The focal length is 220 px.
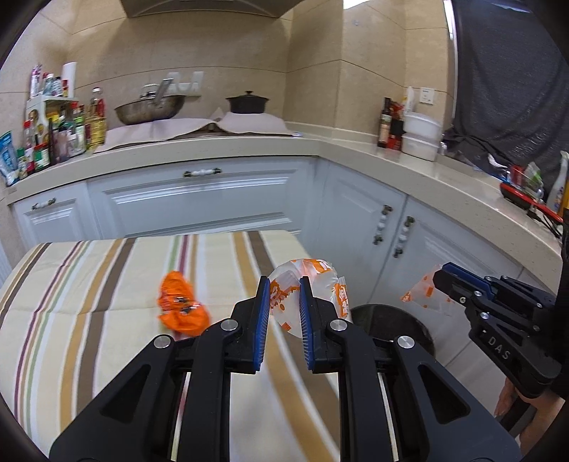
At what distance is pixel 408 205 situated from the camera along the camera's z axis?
0.482 m

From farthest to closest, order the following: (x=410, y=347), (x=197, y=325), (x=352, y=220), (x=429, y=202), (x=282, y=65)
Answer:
1. (x=282, y=65)
2. (x=352, y=220)
3. (x=429, y=202)
4. (x=197, y=325)
5. (x=410, y=347)

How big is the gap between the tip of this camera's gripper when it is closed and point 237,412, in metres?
0.161

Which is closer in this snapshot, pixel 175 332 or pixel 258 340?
pixel 258 340

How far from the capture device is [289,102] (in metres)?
1.100

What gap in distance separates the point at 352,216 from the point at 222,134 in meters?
0.489

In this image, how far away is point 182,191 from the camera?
0.621m

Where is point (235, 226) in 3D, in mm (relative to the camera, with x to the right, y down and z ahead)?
(-179, -12, 766)

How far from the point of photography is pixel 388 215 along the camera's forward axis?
1.772 ft

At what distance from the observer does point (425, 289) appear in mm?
180

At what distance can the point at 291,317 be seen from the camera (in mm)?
129

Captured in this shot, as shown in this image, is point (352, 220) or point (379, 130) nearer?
point (352, 220)

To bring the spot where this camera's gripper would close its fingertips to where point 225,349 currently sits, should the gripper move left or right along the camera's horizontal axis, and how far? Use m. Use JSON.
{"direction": "left", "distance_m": 0.021}

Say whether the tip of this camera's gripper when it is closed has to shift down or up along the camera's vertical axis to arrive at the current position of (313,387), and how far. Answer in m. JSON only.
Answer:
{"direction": "down", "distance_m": 0.138}

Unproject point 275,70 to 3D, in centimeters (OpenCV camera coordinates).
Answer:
(-6.0, -92.3, 102.9)

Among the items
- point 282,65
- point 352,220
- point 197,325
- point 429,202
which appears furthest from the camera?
point 282,65

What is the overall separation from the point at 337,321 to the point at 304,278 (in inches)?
1.56

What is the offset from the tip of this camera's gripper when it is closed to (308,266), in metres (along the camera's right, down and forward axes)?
(0.015, -0.010, 0.014)

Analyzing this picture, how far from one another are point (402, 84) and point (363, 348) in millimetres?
1275

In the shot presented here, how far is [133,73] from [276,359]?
1.304 metres

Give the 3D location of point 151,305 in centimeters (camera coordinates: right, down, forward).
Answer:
(-19.7, 11.2, 26.6)

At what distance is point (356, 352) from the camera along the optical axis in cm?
6.2

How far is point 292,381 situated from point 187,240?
1.132 ft

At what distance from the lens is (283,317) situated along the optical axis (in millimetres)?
134

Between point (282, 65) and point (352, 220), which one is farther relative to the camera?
point (282, 65)

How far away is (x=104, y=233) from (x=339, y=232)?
81.6 centimetres

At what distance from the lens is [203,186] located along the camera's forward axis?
25.53 inches
